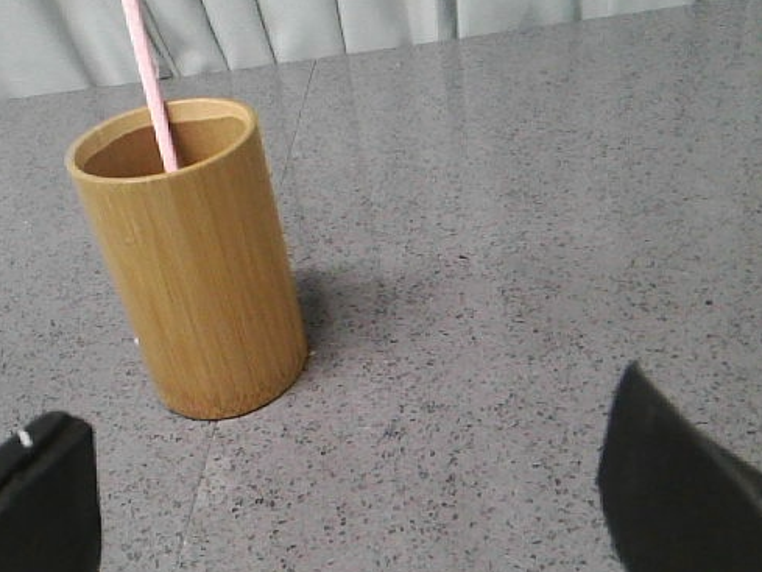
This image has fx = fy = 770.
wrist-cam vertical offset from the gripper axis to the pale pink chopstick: 5.2 cm up
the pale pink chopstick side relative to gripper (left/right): Left
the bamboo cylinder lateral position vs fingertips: 6.1 cm left
